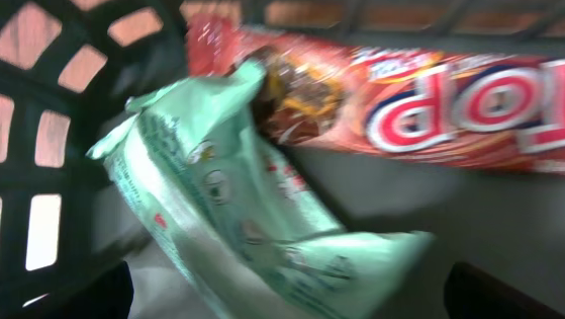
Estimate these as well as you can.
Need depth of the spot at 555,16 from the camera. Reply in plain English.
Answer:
About 11.8 centimeters from the camera.
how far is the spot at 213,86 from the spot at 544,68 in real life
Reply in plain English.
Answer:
About 11.7 centimeters, straight-line.
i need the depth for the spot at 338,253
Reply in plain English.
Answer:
Around 10.6 centimeters.
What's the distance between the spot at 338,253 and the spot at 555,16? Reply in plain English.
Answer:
approx 11.7 centimeters
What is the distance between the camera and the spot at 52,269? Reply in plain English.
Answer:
I'd say 11.6 centimeters.
